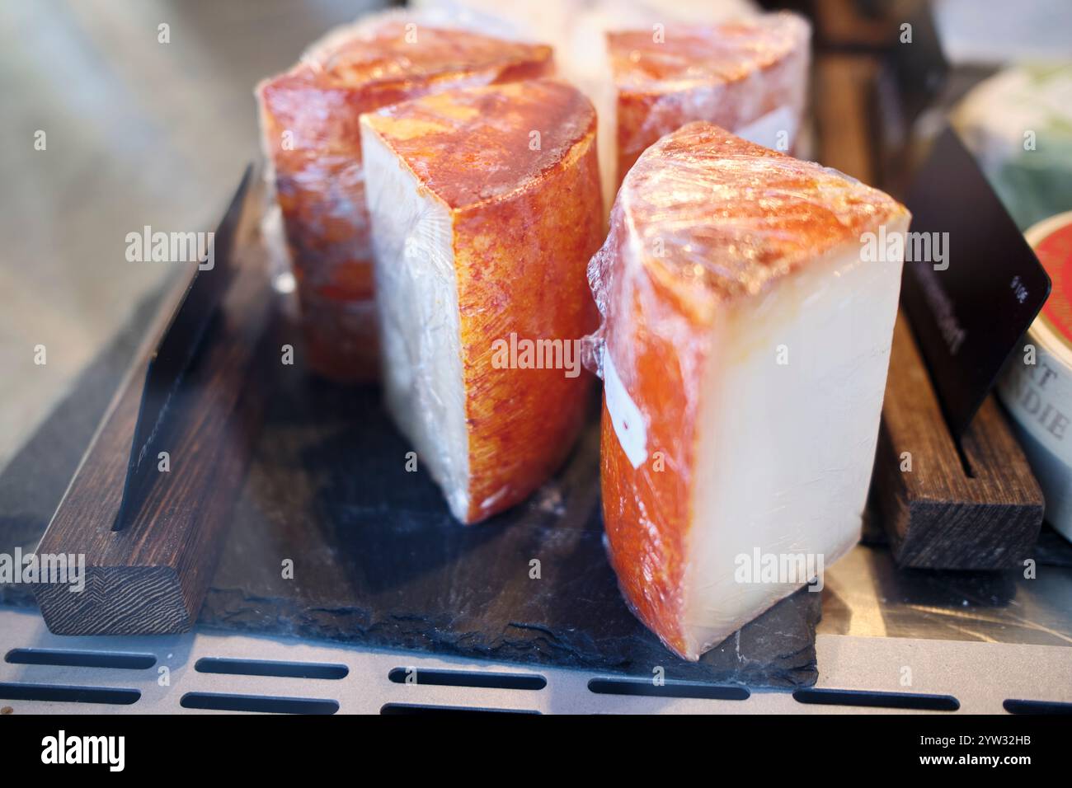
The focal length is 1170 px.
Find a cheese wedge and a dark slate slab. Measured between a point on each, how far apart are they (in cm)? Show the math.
Cheese wedge: pixel (739, 375), depth ~ 26.1 cm
Dark slate slab: pixel (445, 564), depth ~ 33.2 cm
Offset in the image plane ~ 8.8 cm
Depth offset = 33.2 - 26.1 = 7.1 cm
Distance = sqrt(offset in the image plane**2 + depth offset**2) = sqrt(8.8**2 + 7.1**2) = 11.3 cm
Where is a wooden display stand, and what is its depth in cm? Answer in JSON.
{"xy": [182, 494], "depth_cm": 32.1}
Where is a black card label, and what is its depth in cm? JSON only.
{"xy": [966, 280], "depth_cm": 34.6}
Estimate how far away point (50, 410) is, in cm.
37.3
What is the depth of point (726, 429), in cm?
26.8
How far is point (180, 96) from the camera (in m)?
0.481
